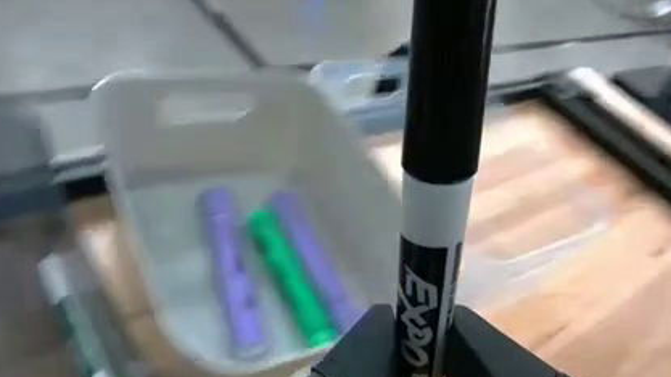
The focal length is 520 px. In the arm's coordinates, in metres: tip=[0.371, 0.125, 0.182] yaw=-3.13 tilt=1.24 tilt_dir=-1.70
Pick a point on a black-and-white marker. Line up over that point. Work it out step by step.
Black-and-white marker: pixel (435, 174)
Spot straight below the gripper: below the image
Gap right in the image ≈ -0.017 m
Gap up in the image ≈ -0.006 m (measured in the arm's xy plane; from this camera angle, the point appears above the landing spot)
Image right, in the arm's axes = (cos(yaw), sin(yaw)) = (cos(-3.13), sin(-3.13)) = (-1.000, -0.012)
Image up, in the arm's axes = (-sin(yaw), cos(yaw)) = (0.012, -1.000)
Move = gap right × image right + gap up × image up = -0.017 × (-1.000, -0.012) + (-0.006) × (0.012, -1.000) = (0.017, 0.006) m
New position = tip + move = (0.371, 0.125) + (0.017, 0.006) = (0.388, 0.131) m
Length of the move = √(0.017² + 0.006²) = 0.018 m
Lined up before the move (within 0.02 m)? 0.018 < 0.02, so yes
